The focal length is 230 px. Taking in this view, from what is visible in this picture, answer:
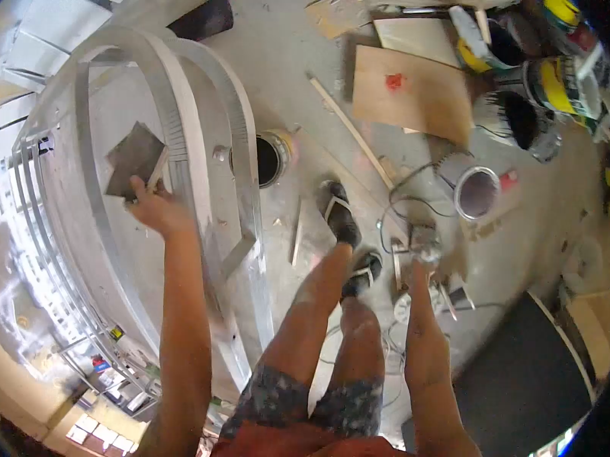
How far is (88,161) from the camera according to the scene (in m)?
0.411

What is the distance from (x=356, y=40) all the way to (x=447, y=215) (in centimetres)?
68.3

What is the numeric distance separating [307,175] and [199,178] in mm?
499

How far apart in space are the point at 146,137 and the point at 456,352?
4.966 feet

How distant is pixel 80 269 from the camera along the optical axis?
72.32 inches

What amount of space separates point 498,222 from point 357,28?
91.5cm

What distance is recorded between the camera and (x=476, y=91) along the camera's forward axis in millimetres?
526

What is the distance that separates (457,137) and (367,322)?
0.667 meters

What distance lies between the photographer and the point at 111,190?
0.300 metres

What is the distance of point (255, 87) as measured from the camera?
722 millimetres

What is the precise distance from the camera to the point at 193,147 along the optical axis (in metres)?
0.328

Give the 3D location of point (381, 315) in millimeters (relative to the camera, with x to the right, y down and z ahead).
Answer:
(361, 406, 996)

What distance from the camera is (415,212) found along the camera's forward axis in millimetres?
784

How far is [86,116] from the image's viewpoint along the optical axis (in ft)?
1.188

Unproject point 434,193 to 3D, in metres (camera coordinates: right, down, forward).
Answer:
(0.464, -0.119, 0.739)

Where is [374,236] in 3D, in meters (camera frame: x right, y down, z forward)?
(0.257, 0.030, 0.844)

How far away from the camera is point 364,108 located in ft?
2.118

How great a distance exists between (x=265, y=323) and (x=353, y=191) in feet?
1.990
